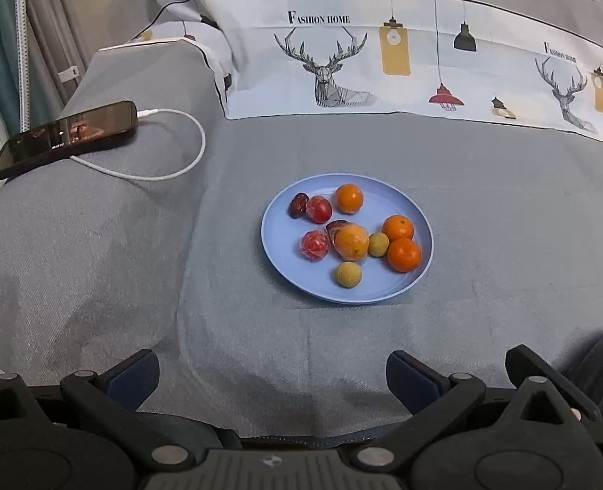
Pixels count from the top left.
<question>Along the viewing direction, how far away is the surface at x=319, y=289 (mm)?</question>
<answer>Approximately 369 millimeters.</answer>
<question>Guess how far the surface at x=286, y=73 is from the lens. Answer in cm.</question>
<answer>It's 65.9 centimeters away.</answer>
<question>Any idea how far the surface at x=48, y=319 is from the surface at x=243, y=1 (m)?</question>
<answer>I get 0.670 meters.</answer>
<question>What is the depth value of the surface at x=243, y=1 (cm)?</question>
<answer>I'd estimate 57.6 centimeters.</answer>
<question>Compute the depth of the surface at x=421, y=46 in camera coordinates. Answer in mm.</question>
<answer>Approximately 636 millimeters.</answer>
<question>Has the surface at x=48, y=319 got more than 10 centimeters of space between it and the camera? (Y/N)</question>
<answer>Y</answer>
